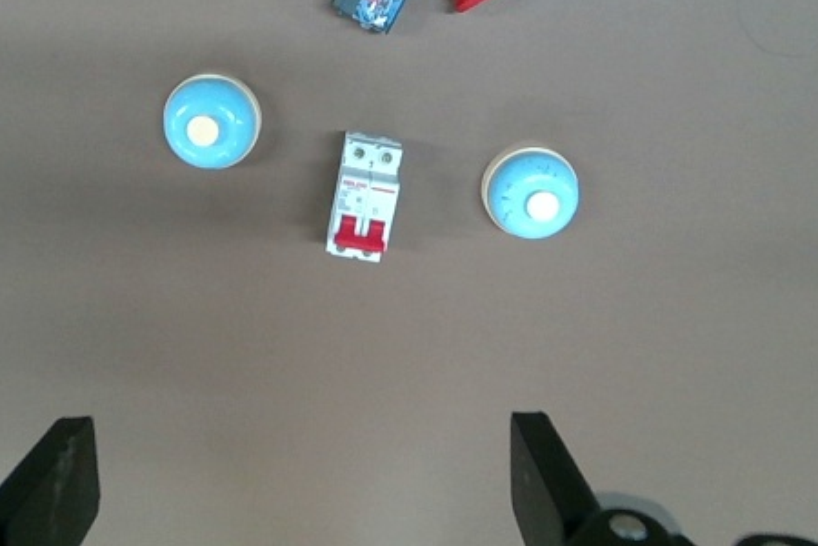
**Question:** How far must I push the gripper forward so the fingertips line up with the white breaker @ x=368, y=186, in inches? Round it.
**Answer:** About 10 inches, forward only.

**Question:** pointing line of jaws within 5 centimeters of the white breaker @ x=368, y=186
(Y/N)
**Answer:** Y

